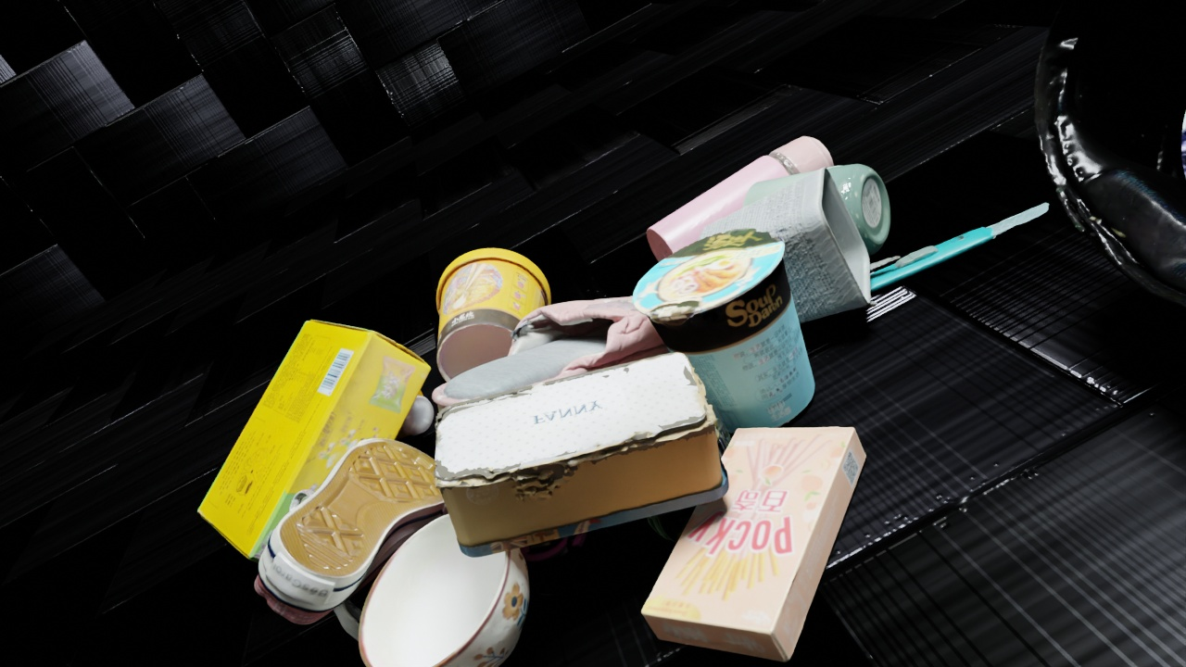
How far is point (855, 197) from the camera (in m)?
0.719
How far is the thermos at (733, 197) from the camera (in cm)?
87.6
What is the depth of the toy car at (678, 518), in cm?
56.5
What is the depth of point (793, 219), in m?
0.622
